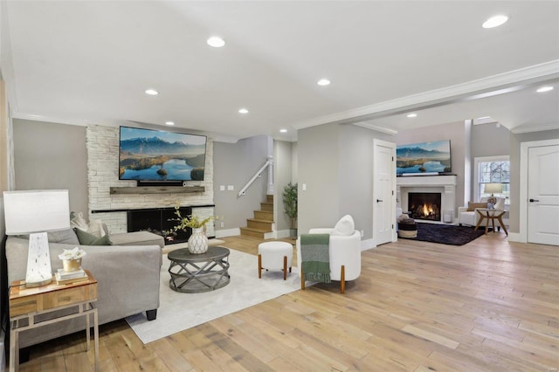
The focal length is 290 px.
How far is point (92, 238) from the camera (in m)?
2.678
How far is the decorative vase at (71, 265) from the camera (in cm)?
198.1
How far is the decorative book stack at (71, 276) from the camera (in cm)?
195.3
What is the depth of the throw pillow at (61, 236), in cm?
246.3
